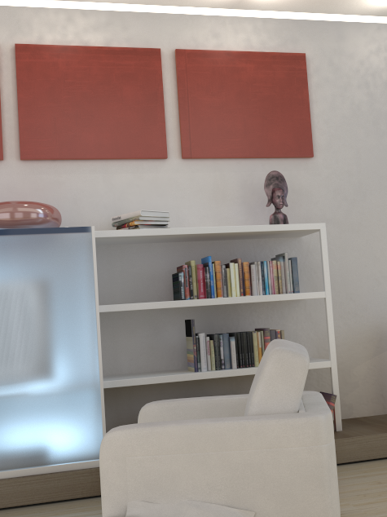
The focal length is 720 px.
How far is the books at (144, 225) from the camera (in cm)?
479.0
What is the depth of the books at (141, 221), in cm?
480.8
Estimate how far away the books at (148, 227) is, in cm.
480.3
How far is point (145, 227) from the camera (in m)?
4.80
